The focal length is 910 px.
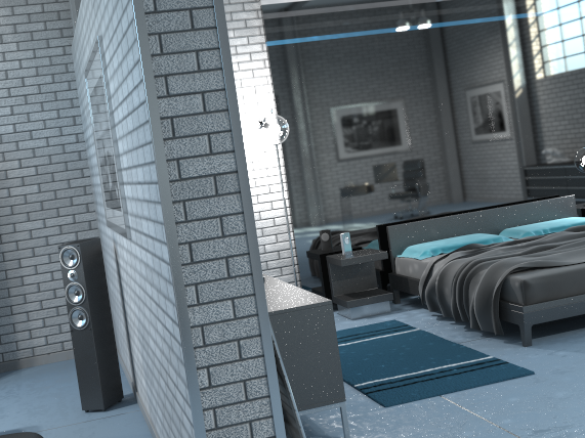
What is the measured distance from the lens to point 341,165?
308 inches

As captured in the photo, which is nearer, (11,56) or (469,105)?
(11,56)

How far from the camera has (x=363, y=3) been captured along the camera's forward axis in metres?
7.82

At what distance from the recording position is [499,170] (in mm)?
8216

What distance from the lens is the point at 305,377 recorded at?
14.3 feet

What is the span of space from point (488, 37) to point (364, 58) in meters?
1.21

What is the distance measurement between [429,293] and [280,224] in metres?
1.60

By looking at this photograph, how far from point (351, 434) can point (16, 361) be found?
12.2 feet

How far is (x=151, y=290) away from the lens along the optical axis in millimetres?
3925

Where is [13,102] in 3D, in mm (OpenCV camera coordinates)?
(-2231, -931, 7219)

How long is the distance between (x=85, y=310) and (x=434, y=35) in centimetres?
414

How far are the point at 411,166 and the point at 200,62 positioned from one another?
5.07 meters

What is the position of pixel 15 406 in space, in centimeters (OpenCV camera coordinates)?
(-183, 124, 607)

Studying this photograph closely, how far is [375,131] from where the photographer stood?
7883 millimetres

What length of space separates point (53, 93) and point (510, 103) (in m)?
4.02

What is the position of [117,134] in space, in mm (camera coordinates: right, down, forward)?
(-851, -411, 4391)

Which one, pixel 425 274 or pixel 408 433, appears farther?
pixel 425 274

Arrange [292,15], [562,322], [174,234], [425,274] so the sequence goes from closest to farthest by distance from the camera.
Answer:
[174,234] < [562,322] < [425,274] < [292,15]

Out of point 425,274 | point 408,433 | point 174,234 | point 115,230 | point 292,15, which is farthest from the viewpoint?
point 292,15

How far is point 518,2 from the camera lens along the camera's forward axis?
26.9 ft

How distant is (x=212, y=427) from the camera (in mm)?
3147

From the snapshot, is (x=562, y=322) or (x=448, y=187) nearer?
(x=562, y=322)

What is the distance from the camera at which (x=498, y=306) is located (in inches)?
234
